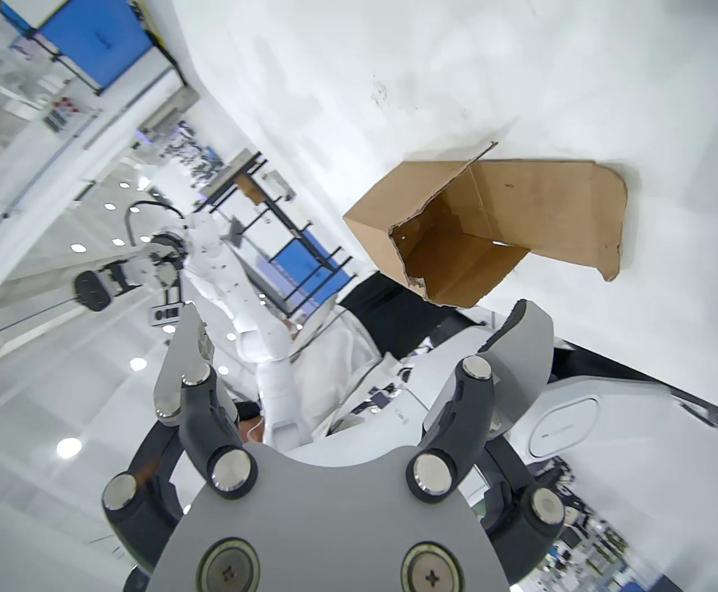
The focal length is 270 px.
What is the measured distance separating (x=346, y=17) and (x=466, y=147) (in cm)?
11.4

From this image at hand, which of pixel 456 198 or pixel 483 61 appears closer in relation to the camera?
pixel 483 61

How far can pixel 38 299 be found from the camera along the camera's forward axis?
3.708 metres

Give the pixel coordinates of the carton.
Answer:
[449,246]

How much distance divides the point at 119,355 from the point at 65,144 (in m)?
3.007

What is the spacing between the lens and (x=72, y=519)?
285.8 centimetres

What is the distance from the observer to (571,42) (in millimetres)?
86

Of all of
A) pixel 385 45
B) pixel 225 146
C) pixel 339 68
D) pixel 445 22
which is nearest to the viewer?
pixel 445 22

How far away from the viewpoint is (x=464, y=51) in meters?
0.122

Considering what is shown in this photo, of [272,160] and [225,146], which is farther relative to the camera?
[225,146]

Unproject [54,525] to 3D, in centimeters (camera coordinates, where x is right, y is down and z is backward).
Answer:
(-320.6, 264.1, -275.8)

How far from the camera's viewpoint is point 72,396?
3.440 metres

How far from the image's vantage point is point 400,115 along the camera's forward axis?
0.650 feet

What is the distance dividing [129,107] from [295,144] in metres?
4.170

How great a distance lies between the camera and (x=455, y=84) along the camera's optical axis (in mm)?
141

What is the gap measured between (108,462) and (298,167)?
14.804 feet

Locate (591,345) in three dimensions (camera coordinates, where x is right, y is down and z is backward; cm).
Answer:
(22.5, 4.6, -21.9)

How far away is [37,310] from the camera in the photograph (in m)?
3.629
